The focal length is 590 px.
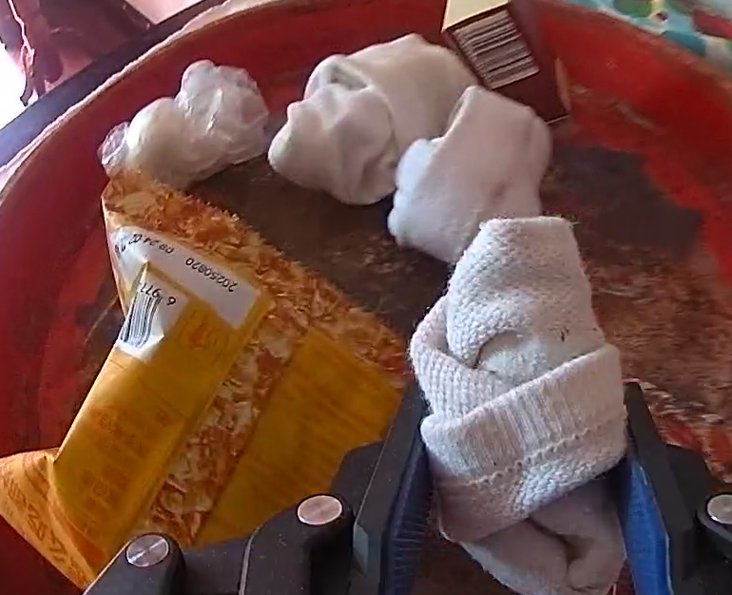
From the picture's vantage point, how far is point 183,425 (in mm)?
114

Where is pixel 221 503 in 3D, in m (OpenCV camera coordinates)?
(-0.032, 0.042, 0.115)

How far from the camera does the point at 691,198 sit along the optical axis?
0.676 feet

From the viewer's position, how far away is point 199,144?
0.207 metres

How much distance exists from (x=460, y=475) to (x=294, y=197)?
15.8 centimetres

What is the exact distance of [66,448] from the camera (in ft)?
0.349

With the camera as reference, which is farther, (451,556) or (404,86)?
(404,86)

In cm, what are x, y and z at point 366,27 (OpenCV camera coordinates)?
(-0.5, -12.7, 25.8)

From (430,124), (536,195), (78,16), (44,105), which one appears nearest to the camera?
(536,195)

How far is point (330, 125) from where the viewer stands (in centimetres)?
18.4

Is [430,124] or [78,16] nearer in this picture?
[430,124]

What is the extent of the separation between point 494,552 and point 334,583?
0.036 m

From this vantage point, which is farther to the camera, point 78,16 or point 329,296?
point 78,16

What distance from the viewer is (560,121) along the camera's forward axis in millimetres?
238

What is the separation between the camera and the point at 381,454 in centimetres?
9.6

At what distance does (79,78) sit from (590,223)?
58.8 centimetres

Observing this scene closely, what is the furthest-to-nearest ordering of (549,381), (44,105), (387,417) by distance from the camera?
(44,105)
(387,417)
(549,381)

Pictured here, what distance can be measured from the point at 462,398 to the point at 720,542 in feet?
0.155

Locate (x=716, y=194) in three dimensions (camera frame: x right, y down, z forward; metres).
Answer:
(0.140, -0.041, 0.204)

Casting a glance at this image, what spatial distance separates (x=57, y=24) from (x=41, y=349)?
176.2cm

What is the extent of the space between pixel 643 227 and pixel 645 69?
0.077 meters

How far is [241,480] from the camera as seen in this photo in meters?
0.119

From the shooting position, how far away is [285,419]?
131mm
